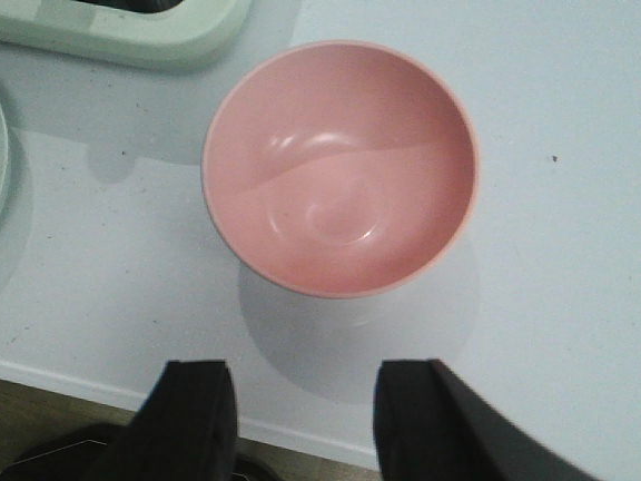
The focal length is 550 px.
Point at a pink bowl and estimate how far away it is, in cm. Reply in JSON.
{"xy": [341, 167], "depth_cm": 31.6}
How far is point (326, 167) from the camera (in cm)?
31.6
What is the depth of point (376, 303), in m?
0.31
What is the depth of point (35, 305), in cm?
31.8
